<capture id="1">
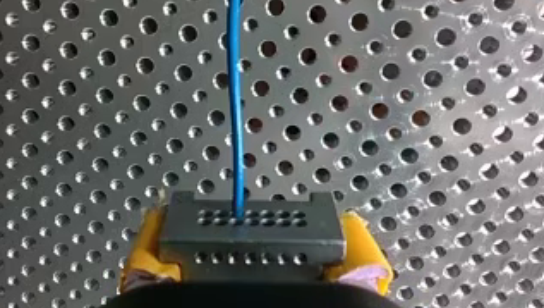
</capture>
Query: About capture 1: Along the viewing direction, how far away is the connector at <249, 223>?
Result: Maybe 11.8 cm.
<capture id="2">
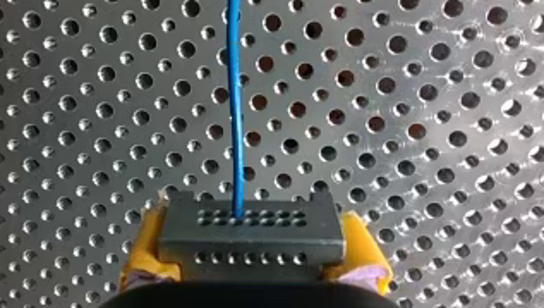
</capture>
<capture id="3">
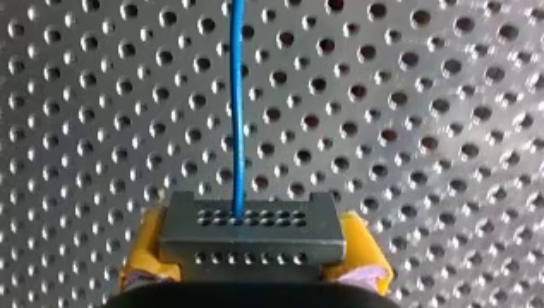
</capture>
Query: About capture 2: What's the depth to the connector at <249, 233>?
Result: The connector at <249, 233> sits about 11.6 cm away.
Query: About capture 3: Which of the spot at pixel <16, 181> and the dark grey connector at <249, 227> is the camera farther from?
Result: the spot at pixel <16, 181>
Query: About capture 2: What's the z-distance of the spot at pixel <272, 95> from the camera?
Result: About 26.1 cm.
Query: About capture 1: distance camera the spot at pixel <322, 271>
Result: Roughly 11.3 cm from the viewpoint.
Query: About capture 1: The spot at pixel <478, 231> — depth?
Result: The camera is 28.0 cm from the spot at pixel <478, 231>.
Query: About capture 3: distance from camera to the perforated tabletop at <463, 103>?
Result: Depth: 25.8 cm.
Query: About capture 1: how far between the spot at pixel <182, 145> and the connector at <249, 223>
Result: 16.5 cm
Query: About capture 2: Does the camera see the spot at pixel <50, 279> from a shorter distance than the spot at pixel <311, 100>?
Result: no
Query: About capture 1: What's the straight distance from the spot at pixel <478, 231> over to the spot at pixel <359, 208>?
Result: Around 6.3 cm, point to point.
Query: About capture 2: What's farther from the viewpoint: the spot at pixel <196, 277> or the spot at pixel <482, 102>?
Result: Farther: the spot at pixel <482, 102>
